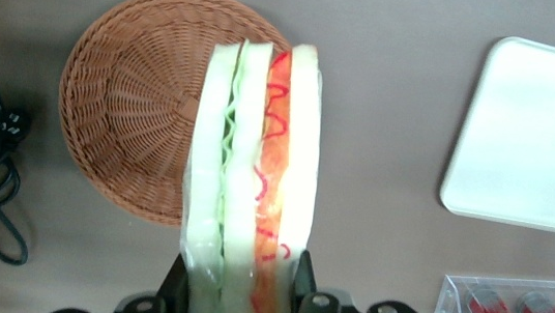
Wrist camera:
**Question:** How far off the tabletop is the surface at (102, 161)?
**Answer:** Roughly 38 mm.

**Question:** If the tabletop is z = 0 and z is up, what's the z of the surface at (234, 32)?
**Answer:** Roughly 17 mm.

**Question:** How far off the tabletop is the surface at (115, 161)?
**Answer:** Roughly 26 mm.

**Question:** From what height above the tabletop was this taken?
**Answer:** Roughly 519 mm.

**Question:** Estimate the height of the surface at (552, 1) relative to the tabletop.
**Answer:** Roughly 0 mm.

